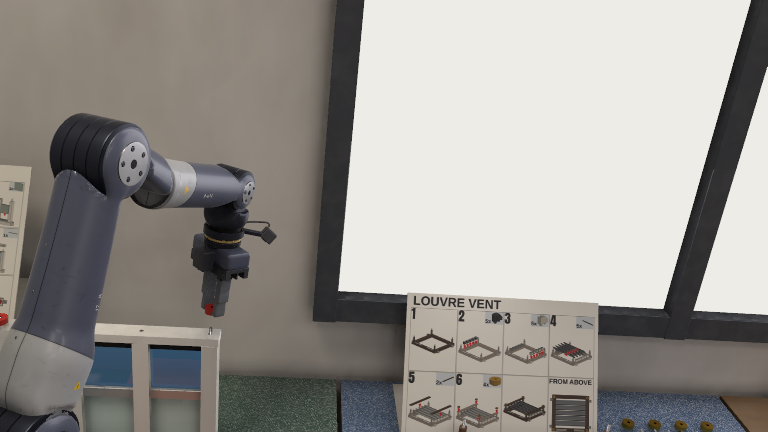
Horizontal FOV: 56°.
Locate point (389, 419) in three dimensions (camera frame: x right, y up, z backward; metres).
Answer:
(0.012, -0.436, -1.545)

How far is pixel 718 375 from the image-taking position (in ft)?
5.764

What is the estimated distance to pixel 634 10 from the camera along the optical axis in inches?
54.72

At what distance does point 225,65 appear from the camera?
138.3cm

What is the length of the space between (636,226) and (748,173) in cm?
25.8

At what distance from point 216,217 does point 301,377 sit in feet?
1.942

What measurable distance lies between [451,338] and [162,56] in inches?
31.87

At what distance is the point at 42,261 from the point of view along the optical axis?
863 millimetres

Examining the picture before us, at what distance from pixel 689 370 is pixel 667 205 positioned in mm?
457

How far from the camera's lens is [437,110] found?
1436 millimetres

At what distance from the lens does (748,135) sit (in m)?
1.508

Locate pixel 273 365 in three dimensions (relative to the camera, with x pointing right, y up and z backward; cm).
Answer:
(-25.3, -34.2, -165.0)

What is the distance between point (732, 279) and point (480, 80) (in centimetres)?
76.3

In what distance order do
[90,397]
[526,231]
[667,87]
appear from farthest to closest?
[526,231] → [667,87] → [90,397]

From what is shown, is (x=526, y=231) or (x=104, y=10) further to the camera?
(x=526, y=231)

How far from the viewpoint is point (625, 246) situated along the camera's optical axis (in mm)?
1587

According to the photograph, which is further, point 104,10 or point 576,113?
point 576,113

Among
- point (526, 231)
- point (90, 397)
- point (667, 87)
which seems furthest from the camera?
point (526, 231)

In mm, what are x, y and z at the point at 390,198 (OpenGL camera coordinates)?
(14, 36, -1501)

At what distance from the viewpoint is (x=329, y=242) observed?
1.487 m

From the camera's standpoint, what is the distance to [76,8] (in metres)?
1.323

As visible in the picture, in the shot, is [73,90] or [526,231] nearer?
[73,90]

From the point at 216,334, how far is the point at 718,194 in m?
1.058
